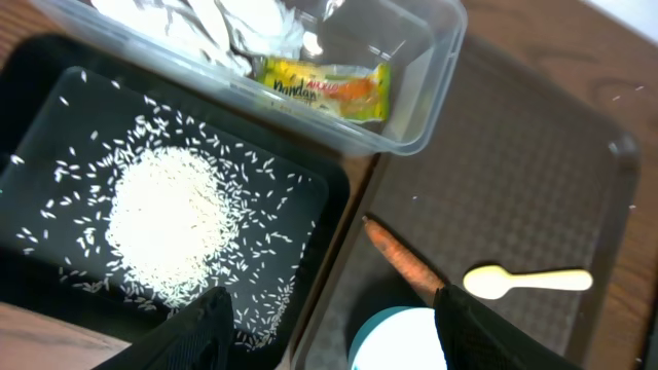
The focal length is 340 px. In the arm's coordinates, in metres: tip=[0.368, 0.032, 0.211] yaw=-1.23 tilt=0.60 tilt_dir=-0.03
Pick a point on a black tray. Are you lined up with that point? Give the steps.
Black tray: pixel (48, 123)
Spot straight below the gripper: (272, 243)
Error right in the image: about -0.185 m
Error up in the image: about 0.098 m
Image right, in the arm's axes = (cos(yaw), sin(yaw)) = (cos(-1.23), sin(-1.23)) = (0.334, -0.942)
Image up, in the arm's axes = (-sin(yaw), cos(yaw)) = (0.942, 0.334)
Move = error right * image right + error up * image up = -0.185 * (0.334, -0.942) + 0.098 * (0.942, 0.334) = (0.031, 0.207) m
New position = tip + move = (0.368, 0.032) + (0.031, 0.207) = (0.399, 0.239) m
Distance to move = sqrt(0.031^2 + 0.207^2) = 0.209 m
Lined up (within 0.02 m)? 0.209 >= 0.02, so no
